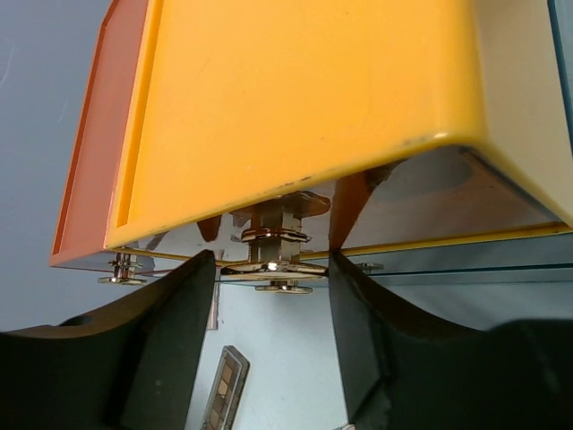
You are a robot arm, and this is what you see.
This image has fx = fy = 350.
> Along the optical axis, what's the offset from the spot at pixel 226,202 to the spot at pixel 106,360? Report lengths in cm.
-3.6 centimeters
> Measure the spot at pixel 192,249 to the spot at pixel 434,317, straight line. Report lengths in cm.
11.9 centimeters
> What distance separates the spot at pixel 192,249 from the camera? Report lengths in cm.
16.9 centimeters
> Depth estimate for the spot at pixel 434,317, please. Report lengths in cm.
8.2 centimeters
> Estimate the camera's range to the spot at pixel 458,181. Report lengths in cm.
7.1 centimeters
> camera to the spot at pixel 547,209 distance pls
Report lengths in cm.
8.4 centimeters
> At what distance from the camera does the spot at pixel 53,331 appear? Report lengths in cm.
6.7 centimeters
